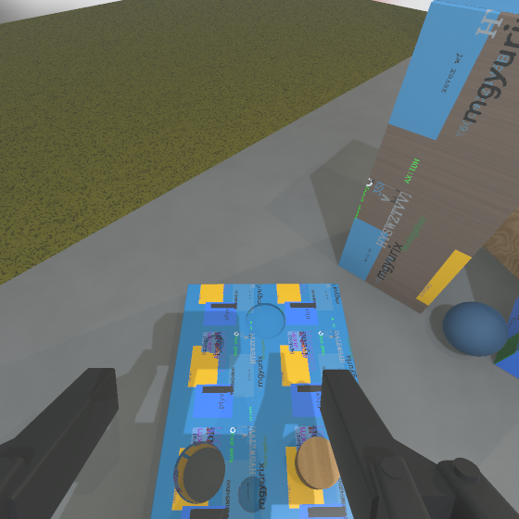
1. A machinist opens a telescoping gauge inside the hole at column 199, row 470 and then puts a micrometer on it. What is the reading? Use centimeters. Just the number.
2.8
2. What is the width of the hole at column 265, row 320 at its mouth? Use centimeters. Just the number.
2.9
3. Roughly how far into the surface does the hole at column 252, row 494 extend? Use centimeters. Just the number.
0.9
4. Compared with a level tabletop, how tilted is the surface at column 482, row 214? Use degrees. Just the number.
90
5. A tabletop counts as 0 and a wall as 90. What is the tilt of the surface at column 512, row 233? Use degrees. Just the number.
90
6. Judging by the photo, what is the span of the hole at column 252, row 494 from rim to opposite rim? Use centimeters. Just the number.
1.5
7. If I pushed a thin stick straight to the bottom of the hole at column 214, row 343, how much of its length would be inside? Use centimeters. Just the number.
0.4
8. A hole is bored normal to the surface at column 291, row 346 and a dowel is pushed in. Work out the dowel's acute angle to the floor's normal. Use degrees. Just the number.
0
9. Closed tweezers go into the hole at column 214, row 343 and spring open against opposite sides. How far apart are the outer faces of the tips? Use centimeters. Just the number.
1.4
